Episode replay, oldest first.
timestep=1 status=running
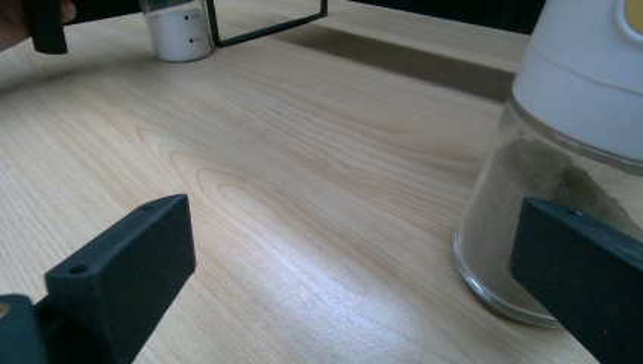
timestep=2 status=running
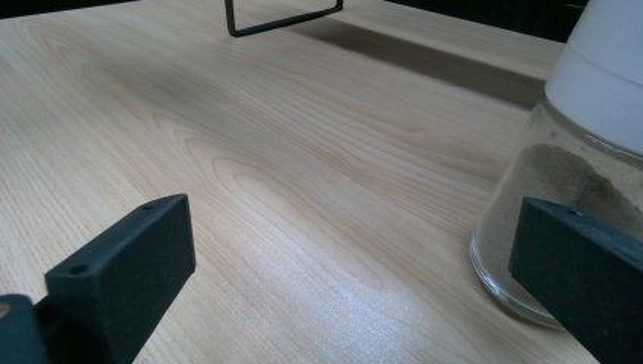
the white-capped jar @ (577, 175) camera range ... 14 centimeters
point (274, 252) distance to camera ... 22 centimeters
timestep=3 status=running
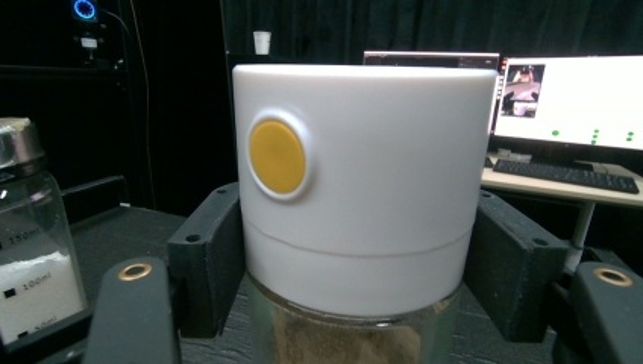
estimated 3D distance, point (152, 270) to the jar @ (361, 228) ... 4 centimeters
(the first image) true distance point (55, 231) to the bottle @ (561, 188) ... 31 centimeters
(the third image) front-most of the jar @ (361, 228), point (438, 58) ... the jar @ (361, 228)
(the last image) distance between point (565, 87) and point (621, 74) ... 19 centimeters
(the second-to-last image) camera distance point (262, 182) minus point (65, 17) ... -29 centimeters
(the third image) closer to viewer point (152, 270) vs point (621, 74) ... point (152, 270)
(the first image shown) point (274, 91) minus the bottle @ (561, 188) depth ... 28 centimeters
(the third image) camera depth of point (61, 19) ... 103 centimeters
